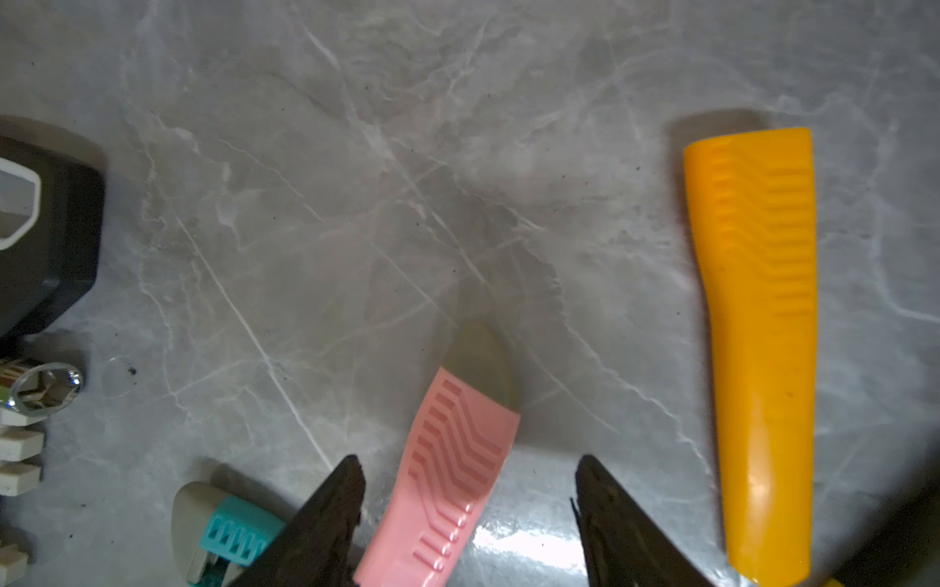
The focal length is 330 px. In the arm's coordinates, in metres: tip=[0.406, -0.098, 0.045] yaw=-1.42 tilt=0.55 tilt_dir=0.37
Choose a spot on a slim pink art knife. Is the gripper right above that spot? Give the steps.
Slim pink art knife: pixel (447, 472)
Spot straight below the gripper: (474, 453)
Offset right in the picture ≈ -0.010 m
Offset up in the picture ≈ -0.007 m
Picture right, in the arm's axes = (cos(yaw), sin(yaw)) = (cos(-1.42), sin(-1.42)) = (0.150, -0.989)
Picture up, in the arm's axes = (-sin(yaw), cos(yaw)) = (0.989, 0.150)
Move = offset right · picture right + offset up · picture up = -0.010 · (0.150, -0.989) + (-0.007) · (0.989, 0.150) = (-0.008, 0.009) m
New position = tip + move = (0.406, -0.098) + (-0.008, 0.009) = (0.398, -0.089) m
Distance to move = √((-0.008)² + 0.009²) = 0.012 m
Lined up (within 0.02 m)? 0.012 < 0.02, so yes
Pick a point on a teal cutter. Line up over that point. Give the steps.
Teal cutter: pixel (229, 529)
Spot straight below the gripper: (474, 453)
Offset right in the picture ≈ -0.097 m
Offset up in the picture ≈ -0.035 m
Picture right, in the arm's axes = (cos(yaw), sin(yaw)) = (cos(-1.42), sin(-1.42)) = (0.150, -0.989)
Picture up, in the arm's axes = (-sin(yaw), cos(yaw)) = (0.989, 0.150)
Move = offset right · picture right + offset up · picture up = -0.097 · (0.150, -0.989) + (-0.035) · (0.989, 0.150) = (-0.049, 0.091) m
New position = tip + move = (0.406, -0.098) + (-0.049, 0.091) = (0.357, -0.007) m
Distance to move = √((-0.049)² + 0.091²) = 0.103 m
Lined up already (within 0.02 m)? 0.103 ≥ 0.02, so no
